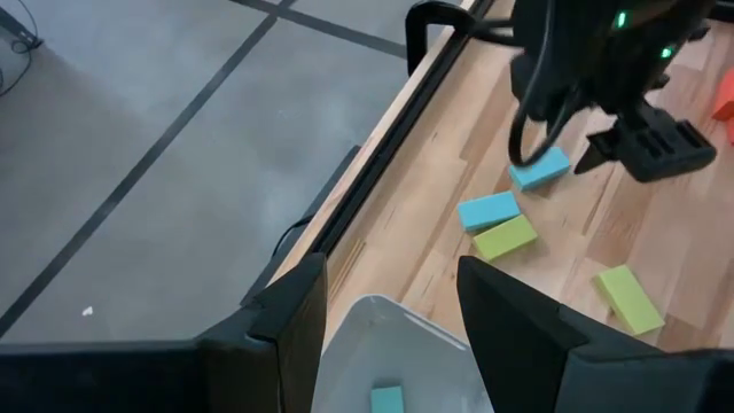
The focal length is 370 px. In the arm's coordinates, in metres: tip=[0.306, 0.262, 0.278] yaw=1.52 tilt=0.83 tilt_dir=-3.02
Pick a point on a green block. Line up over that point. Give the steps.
Green block: at (513, 233)
Where the gripper would land: (434, 358)
Error right in the image ≈ 0.092 m
Error up in the image ≈ 0.121 m
Image right, in the arm's axes = (cos(yaw), sin(yaw)) = (cos(1.52), sin(1.52)) = (0.051, 0.999)
Image up, in the arm's axes = (-sin(yaw), cos(yaw)) = (-0.999, 0.051)
Move = error right × image right + error up × image up = 0.092 × (0.051, 0.999) + 0.121 × (-0.999, 0.051) = (-0.116, 0.098) m
New position = tip + move = (0.306, 0.262) + (-0.116, 0.098) = (0.190, 0.360) m
Length of the move = √((-0.116)² + 0.098²) = 0.152 m
Lined up already (within 0.02 m)? 0.152 ≥ 0.02, so no
